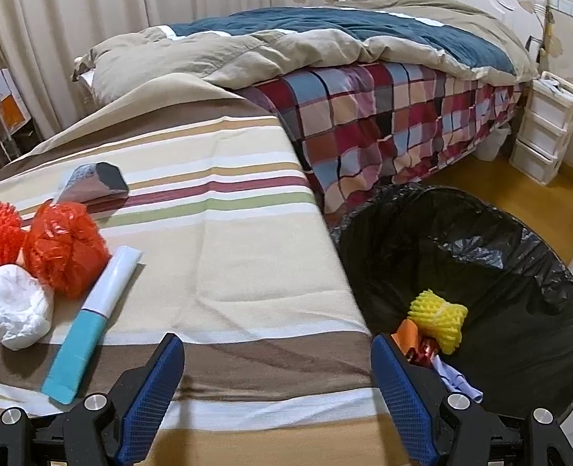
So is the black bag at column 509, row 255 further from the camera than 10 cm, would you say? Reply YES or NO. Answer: YES
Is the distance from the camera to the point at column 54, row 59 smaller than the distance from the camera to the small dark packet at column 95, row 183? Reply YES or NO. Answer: NO
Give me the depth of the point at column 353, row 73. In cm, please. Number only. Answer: 54.5
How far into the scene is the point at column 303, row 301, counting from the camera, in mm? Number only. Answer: 146
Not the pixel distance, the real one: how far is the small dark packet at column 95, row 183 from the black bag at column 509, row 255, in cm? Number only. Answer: 39.4
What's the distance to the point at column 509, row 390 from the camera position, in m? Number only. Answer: 0.217
